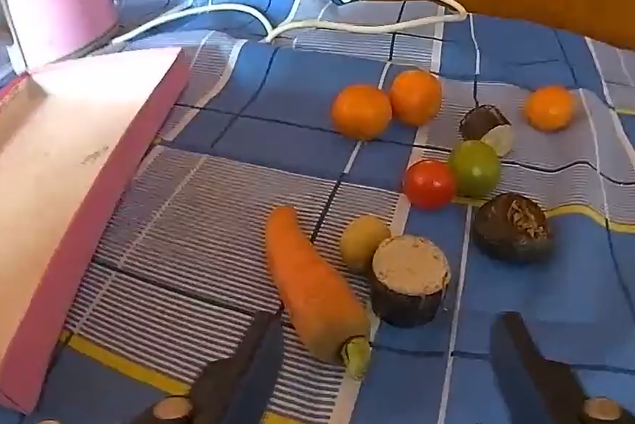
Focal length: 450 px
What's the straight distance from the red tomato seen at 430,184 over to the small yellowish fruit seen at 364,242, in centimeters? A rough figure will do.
6 centimeters
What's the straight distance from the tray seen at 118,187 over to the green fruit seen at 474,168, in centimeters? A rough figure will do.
21 centimeters
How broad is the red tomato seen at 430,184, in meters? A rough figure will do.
0.03 meters
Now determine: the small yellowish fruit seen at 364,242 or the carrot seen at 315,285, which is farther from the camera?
the small yellowish fruit
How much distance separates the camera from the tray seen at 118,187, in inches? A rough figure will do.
9 inches
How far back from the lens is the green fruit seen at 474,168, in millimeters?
254 millimeters
